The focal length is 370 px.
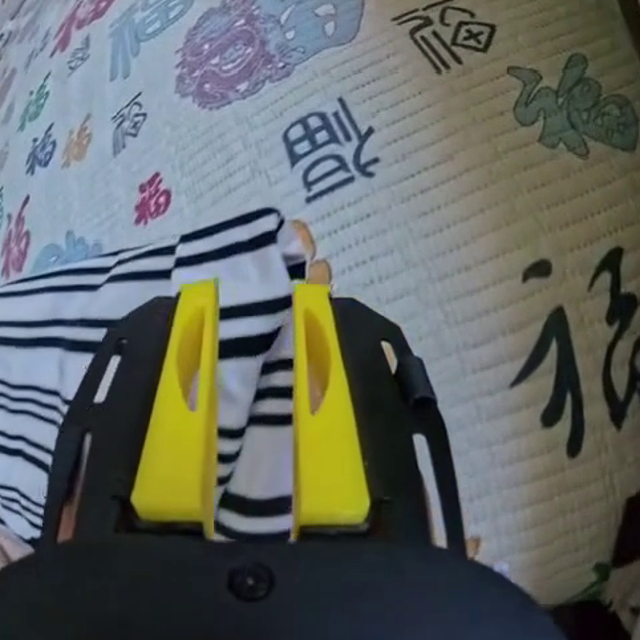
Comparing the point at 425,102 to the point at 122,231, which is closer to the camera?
the point at 425,102

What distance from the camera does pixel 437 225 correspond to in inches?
7.30

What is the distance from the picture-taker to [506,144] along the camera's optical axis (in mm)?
175

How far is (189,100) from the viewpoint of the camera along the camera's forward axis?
0.818 feet

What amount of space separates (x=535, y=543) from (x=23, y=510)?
465mm

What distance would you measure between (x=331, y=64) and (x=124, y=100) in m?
0.211

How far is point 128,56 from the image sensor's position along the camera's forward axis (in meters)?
0.291

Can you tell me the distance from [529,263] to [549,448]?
0.285 ft

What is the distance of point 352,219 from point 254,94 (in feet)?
0.401

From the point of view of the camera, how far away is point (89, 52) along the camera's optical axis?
0.327 m

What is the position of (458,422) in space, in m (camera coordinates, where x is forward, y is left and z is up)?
(0.172, -0.067, -0.049)

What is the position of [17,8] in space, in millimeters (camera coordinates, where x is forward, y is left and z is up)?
(596, 840, 913)

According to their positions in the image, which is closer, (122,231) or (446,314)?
(446,314)

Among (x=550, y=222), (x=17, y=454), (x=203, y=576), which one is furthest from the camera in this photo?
(x=17, y=454)

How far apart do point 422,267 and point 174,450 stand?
0.503 feet

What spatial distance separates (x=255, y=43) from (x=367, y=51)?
92 mm

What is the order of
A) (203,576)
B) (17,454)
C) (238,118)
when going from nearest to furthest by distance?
1. (203,576)
2. (238,118)
3. (17,454)

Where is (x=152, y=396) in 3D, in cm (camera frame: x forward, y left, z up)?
(7.5, 3.6, -1.7)

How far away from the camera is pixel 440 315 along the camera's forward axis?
0.181 m

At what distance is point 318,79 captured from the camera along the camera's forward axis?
0.214 m

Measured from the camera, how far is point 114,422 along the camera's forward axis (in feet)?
0.224

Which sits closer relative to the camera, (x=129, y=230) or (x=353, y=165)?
(x=353, y=165)

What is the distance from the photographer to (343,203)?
20.3 cm
